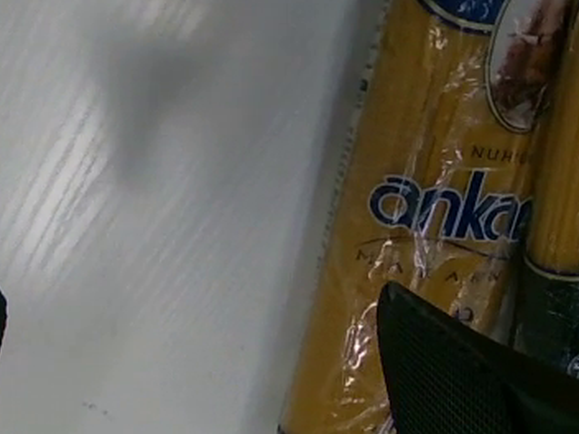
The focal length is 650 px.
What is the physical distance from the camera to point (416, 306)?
0.128 metres

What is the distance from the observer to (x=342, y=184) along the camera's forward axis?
0.727ft

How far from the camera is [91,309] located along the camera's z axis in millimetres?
245

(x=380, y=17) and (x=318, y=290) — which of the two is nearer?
(x=380, y=17)

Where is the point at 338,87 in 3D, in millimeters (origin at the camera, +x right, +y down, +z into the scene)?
(16, -45, 228)

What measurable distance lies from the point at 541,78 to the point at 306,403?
13.5cm

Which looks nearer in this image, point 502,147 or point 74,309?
point 502,147

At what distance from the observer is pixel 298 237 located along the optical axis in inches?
9.63

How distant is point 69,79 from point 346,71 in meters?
0.096

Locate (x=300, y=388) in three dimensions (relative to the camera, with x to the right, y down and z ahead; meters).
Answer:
(0.004, 0.064, 0.241)

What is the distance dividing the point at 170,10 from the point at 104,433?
0.172 metres

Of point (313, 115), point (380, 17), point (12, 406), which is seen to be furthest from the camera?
point (12, 406)

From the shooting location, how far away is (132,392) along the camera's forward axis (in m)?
0.259

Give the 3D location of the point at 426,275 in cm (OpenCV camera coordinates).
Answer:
(4.5, 1.9, 22.0)

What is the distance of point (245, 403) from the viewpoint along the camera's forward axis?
0.266m

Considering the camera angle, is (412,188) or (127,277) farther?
(127,277)

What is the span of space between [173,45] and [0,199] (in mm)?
85

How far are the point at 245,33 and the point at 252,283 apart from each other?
0.304 feet

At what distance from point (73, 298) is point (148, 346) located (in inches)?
1.40

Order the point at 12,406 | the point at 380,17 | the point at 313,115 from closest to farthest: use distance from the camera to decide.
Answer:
the point at 380,17 → the point at 313,115 → the point at 12,406

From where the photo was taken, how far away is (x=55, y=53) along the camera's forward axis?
21.3 centimetres

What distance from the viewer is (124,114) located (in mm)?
223

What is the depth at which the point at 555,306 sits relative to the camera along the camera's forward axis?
224mm
